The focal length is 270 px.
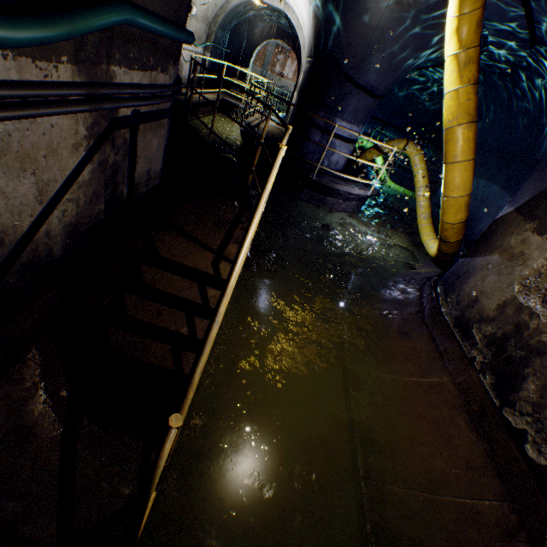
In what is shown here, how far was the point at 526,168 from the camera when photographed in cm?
723

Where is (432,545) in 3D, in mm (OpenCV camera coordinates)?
(1302, 2224, 2234)

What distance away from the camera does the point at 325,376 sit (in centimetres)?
342

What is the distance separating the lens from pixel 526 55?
19.0 ft

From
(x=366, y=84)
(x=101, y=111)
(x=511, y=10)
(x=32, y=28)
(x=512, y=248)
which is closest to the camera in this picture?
(x=32, y=28)

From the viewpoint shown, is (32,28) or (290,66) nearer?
(32,28)

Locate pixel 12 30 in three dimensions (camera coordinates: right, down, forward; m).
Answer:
(-1.13, -1.05, 1.18)

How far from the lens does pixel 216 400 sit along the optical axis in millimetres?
2715

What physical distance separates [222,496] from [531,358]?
328 cm

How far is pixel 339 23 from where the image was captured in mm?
6152

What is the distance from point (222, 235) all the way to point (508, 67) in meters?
8.80

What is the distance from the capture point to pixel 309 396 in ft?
10.2

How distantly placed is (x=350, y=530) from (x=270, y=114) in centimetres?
503

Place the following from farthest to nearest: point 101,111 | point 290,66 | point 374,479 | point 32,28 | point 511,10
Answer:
1. point 290,66
2. point 511,10
3. point 374,479
4. point 101,111
5. point 32,28

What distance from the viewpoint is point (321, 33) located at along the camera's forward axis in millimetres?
6641

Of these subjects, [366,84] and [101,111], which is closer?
[101,111]

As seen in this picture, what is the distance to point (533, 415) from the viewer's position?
2.66 m

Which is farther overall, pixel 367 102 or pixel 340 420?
pixel 367 102

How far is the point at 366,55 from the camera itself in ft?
21.0

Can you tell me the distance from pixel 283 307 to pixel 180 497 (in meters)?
2.55

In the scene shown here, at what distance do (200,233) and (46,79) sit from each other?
67.7 inches

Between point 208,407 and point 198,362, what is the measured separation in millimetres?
1461

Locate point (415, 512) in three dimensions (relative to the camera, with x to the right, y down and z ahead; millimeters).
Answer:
(1249, 2097, 2400)
